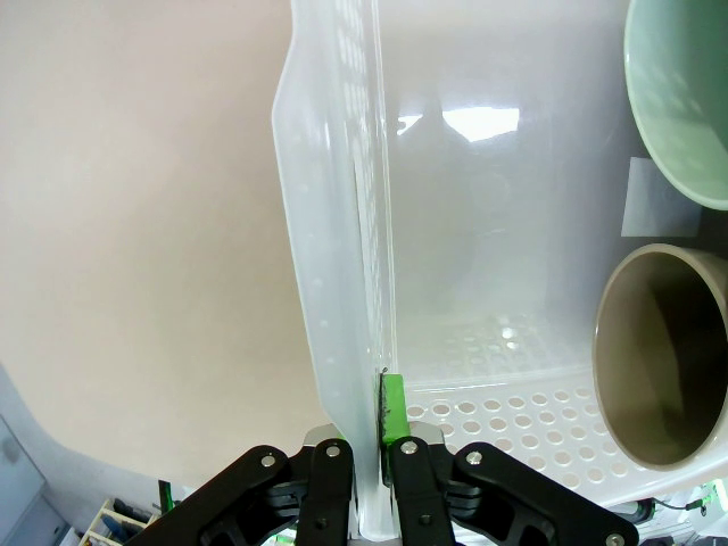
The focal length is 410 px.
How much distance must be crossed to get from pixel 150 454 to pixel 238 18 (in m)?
0.36

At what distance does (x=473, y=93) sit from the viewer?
0.554 ft

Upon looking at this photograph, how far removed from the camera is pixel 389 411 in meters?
0.12

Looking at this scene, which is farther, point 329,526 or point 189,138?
point 189,138

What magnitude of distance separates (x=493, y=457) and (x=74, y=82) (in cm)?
26.8

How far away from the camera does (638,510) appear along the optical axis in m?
0.43

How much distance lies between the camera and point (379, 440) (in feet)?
0.39

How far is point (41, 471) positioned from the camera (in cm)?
269.3

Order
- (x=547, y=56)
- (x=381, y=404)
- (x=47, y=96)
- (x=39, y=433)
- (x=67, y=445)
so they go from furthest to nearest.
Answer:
(x=39, y=433) → (x=67, y=445) → (x=47, y=96) → (x=547, y=56) → (x=381, y=404)

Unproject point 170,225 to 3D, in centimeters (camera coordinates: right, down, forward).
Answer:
(-10.7, -2.9, 21.0)

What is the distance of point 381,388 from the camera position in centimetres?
13.8

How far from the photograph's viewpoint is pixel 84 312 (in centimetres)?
25.4

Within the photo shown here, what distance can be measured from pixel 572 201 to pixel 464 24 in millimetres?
100

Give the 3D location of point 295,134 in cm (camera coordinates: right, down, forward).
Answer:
(-1.4, -2.9, 7.9)

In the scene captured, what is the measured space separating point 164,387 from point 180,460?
95 millimetres

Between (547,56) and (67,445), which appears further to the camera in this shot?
(67,445)

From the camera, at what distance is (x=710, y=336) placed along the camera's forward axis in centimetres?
16.7

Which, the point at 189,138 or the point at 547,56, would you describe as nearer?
the point at 547,56

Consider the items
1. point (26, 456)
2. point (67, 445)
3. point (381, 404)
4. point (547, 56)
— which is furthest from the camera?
point (26, 456)

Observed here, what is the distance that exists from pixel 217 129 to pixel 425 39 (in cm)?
10.5

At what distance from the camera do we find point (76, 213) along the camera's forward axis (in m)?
0.22

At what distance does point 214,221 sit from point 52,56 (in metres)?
0.15

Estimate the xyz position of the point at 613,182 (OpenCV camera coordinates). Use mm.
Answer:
(126, -49, 178)
